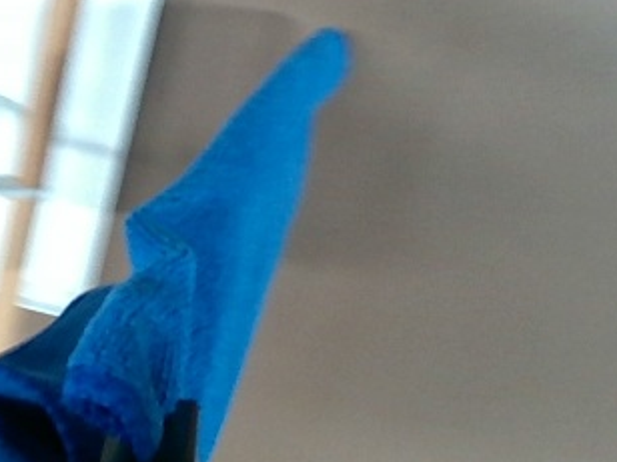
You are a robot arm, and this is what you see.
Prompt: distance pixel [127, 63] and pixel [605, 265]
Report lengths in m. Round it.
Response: around 0.30 m

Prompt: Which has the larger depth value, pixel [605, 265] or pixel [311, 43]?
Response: pixel [605, 265]

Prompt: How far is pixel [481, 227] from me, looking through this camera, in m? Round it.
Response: around 0.46 m

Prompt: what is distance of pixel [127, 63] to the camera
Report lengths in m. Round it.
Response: around 0.39 m

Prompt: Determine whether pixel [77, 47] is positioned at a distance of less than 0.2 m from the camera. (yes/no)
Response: no

